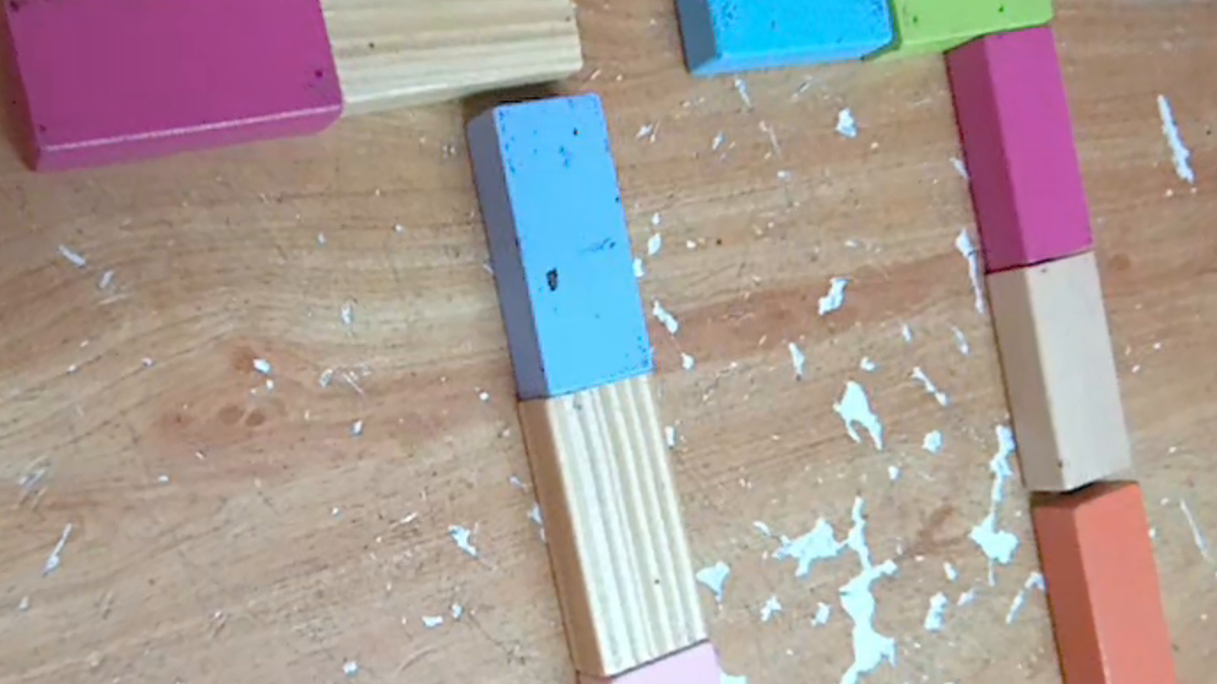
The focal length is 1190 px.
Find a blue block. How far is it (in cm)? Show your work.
Position in the image: (546, 186)
Endpoints: (492, 257), (625, 231)
Size in pixels = √((625 - 492)² + (257 - 231)²) = 136 px
Real size ≈ 3.1 cm
Distance = focal length × real size / size in pixels = 1190 × 3.1 / 136 = 27.1 cm
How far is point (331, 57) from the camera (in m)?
0.239
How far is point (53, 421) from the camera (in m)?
0.227
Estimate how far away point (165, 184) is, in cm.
23.9
